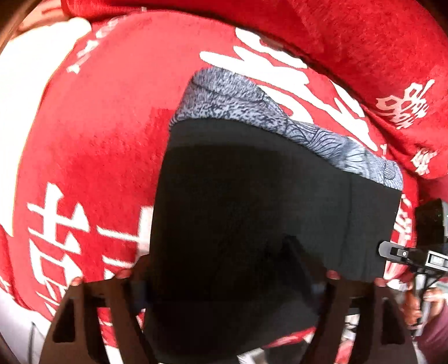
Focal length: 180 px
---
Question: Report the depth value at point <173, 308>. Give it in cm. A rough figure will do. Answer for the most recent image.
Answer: 7

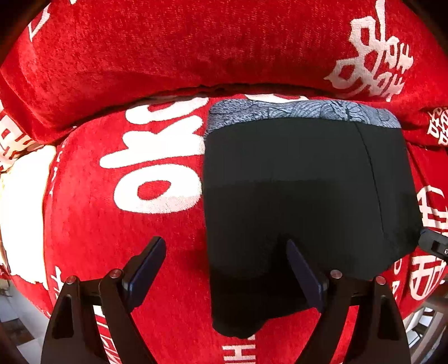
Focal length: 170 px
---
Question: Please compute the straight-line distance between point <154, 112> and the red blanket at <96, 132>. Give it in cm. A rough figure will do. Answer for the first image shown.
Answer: 6

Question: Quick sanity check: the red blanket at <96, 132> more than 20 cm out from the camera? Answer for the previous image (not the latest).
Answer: no

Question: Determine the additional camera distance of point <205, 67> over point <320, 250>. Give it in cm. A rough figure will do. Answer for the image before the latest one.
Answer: 6

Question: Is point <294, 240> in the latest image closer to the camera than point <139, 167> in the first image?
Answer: yes

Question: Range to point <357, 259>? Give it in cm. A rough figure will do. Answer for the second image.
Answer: 10

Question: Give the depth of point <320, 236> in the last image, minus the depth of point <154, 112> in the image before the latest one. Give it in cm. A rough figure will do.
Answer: -3

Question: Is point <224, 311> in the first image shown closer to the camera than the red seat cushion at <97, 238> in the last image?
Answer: yes

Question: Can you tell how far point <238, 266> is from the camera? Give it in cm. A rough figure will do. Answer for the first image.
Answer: 8

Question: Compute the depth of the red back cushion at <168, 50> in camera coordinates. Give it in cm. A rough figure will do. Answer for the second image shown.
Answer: 13

